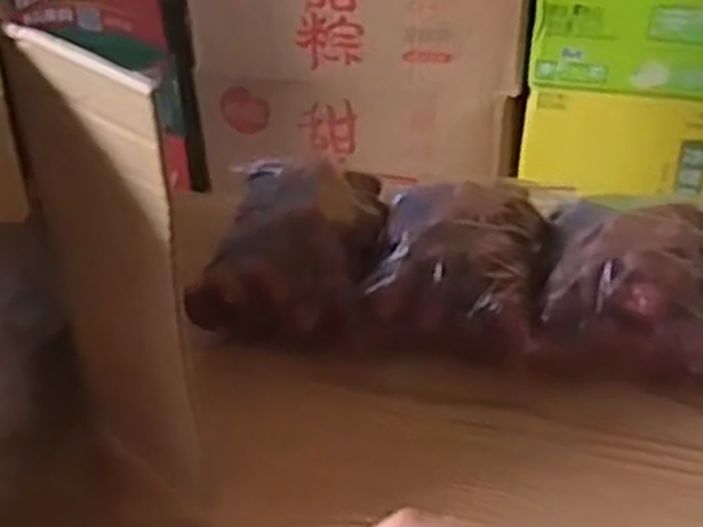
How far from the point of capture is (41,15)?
124.2 centimetres

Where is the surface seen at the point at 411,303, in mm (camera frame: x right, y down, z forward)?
(34, 23, 579)

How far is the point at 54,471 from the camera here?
50.9 centimetres

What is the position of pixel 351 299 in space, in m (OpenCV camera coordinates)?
(-0.001, 0.021, 0.584)

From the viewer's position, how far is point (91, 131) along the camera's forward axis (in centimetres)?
39.6

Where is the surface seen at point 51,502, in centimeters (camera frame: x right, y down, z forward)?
(-15.8, 12.5, 50.0)

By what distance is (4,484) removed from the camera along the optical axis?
504 millimetres

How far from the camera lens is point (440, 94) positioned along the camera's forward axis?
1.18 metres

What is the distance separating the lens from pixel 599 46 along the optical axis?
1111mm

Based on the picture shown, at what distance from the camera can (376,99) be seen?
120.9 cm

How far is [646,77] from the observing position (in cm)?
111.8

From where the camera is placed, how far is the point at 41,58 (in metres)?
0.40
